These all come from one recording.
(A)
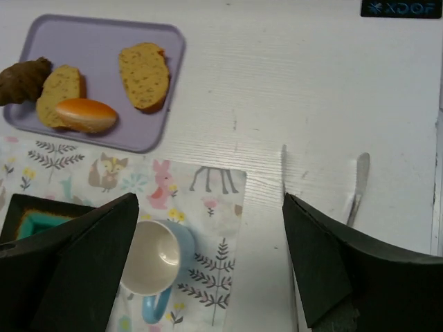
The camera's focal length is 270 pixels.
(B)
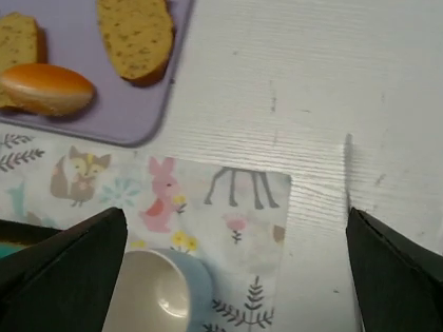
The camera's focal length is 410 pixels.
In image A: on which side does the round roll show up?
left

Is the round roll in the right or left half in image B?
left

